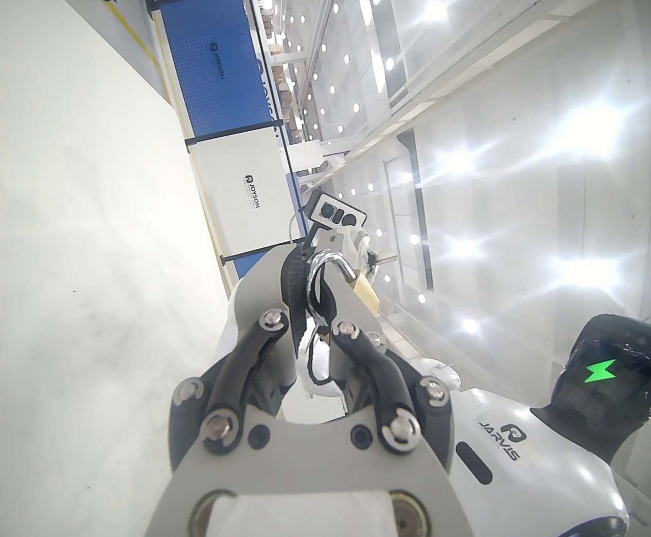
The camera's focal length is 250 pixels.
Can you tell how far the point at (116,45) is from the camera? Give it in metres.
1.6 metres
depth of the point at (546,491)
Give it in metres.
0.3 metres
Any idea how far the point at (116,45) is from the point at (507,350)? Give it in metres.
7.4 metres
